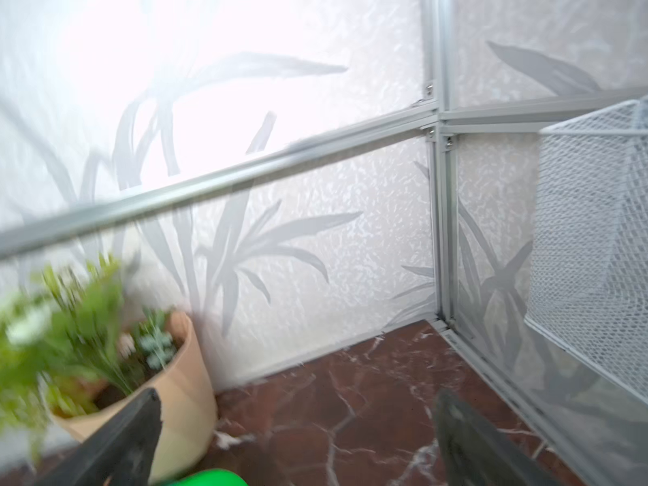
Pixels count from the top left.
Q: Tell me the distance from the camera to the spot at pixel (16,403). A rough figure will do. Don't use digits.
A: Twenty-eight centimetres.
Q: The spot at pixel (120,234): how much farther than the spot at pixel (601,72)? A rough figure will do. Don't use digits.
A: Fourteen centimetres.
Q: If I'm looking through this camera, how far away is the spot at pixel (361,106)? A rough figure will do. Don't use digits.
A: Forty-seven centimetres.
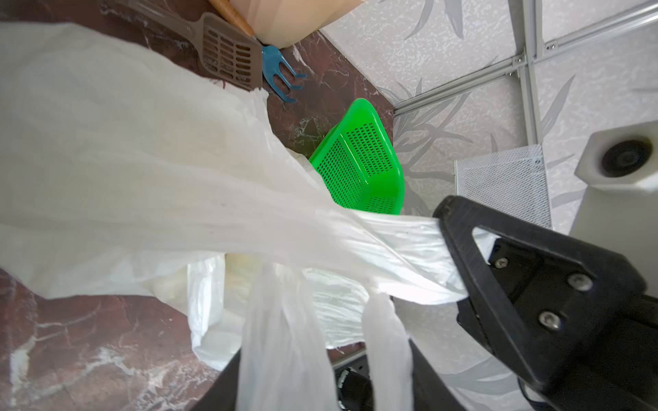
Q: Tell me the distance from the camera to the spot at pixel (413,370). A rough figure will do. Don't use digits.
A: Seven centimetres.
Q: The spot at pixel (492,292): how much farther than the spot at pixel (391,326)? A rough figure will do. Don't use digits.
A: Two centimetres.
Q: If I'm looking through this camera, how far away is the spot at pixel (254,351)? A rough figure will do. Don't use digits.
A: Seven centimetres.
